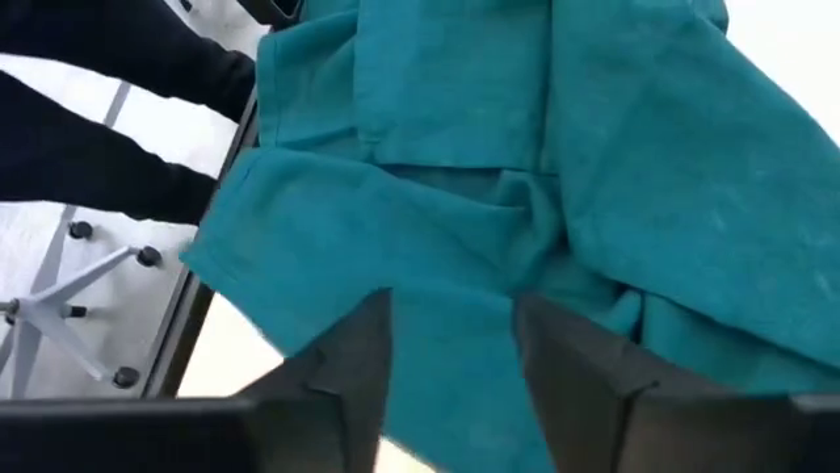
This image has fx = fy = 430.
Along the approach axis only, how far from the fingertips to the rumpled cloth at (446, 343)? 6.7 cm
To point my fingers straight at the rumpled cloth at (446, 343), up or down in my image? Down
